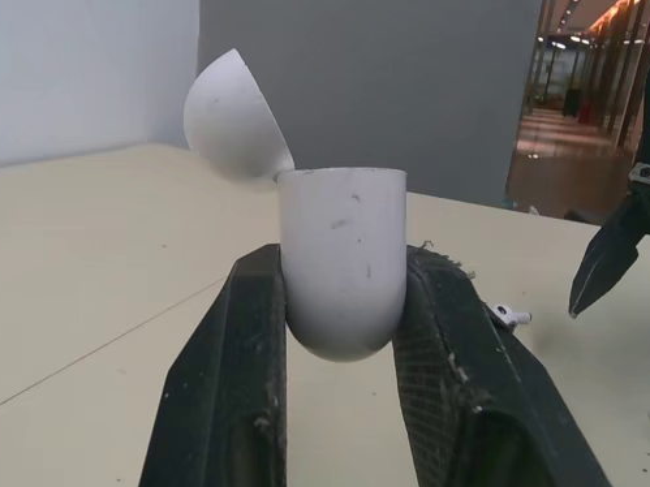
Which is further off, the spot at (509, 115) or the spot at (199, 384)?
the spot at (509, 115)
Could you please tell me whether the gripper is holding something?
Yes, it is.
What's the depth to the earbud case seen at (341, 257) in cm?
7.9 cm
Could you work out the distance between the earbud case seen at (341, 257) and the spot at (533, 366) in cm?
3.0 cm
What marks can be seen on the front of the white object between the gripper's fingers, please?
Small grey smudges or scuffs.
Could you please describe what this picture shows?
A dark gripper holds a white, open earbud case above a pale tabletop, with a small white item on the table behind it and a hallway in the background.
